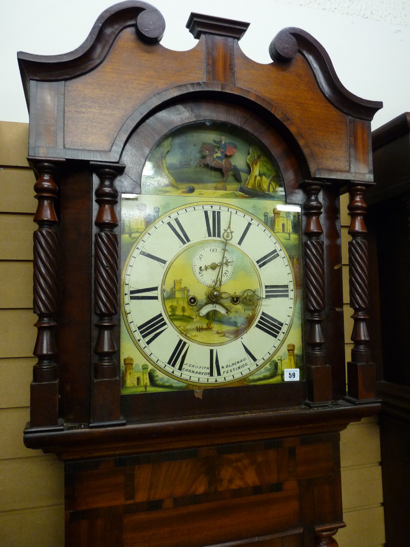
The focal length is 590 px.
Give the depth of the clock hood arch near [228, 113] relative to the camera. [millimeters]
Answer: 1135 millimeters
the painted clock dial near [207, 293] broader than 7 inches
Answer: Yes
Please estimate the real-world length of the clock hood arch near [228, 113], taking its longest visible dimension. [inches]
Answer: 13.6 inches
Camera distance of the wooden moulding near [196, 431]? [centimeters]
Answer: 105.6 centimeters
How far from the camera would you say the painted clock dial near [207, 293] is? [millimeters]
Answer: 1104 millimeters
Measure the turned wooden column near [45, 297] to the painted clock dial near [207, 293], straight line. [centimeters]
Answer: 29.1 centimeters
